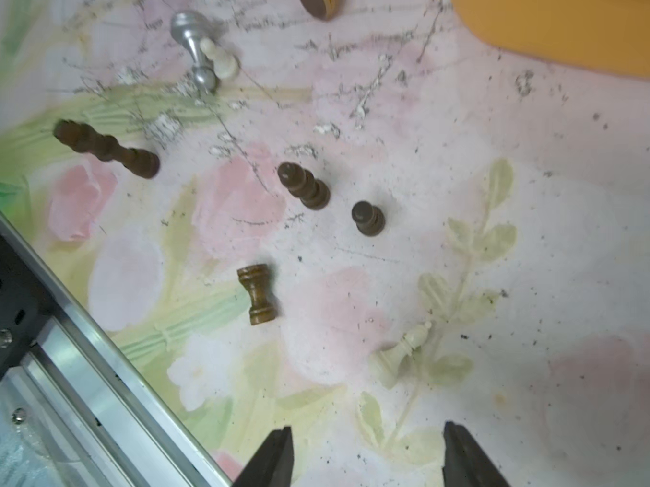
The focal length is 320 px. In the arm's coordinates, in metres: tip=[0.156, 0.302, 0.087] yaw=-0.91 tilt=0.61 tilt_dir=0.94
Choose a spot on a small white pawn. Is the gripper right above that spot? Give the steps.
Small white pawn: at (225, 63)
Where the gripper would land: (391, 381)
Offset right in the image ≈ -0.105 m
Offset up in the image ≈ 0.180 m
Image right, in the arm's axes = (cos(yaw), sin(yaw)) = (cos(-0.91), sin(-0.91)) = (0.614, -0.790)
Image up, in the arm's axes = (-sin(yaw), cos(yaw)) = (0.790, 0.614)
Move = offset right × image right + offset up × image up = -0.105 × (0.614, -0.790) + 0.180 × (0.790, 0.614) = (0.078, 0.193) m
Goal = tip + move = (0.156, 0.302) + (0.078, 0.193) = (0.234, 0.495) m
Length of the move = √(0.078² + 0.193²) = 0.208 m
Lined up (within 0.02 m)? 0.208 ≥ 0.02, so no
